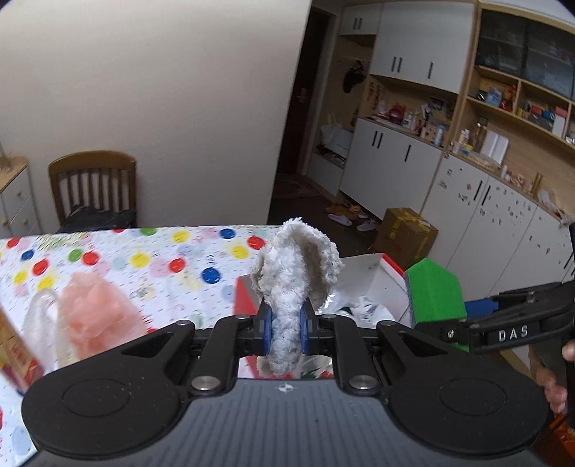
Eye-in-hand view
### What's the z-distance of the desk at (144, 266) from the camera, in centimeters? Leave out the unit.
45.2

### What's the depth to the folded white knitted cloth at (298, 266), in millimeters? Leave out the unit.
131

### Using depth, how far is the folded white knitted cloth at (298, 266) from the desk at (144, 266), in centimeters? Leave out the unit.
42.0

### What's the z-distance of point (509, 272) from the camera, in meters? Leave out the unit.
1.231

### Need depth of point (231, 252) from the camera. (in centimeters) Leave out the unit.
54.5

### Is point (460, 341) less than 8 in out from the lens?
yes

